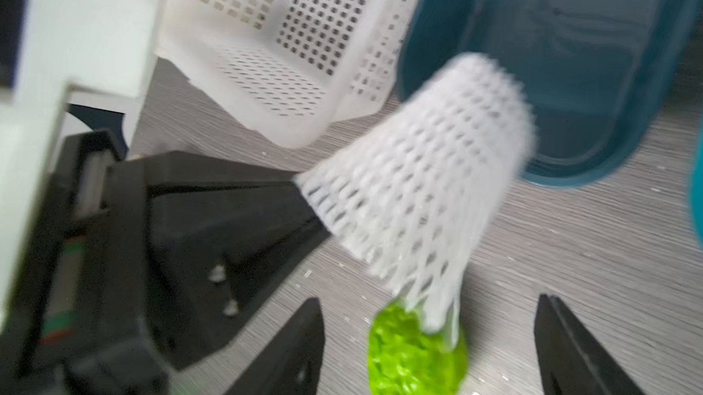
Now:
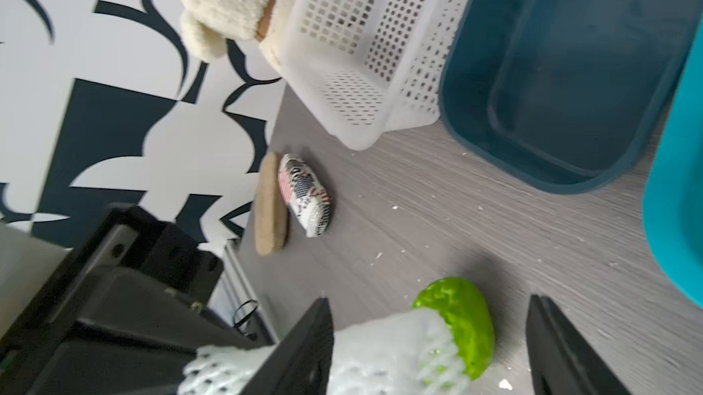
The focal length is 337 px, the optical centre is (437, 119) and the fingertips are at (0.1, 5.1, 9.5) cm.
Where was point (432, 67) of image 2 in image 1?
[384, 44]
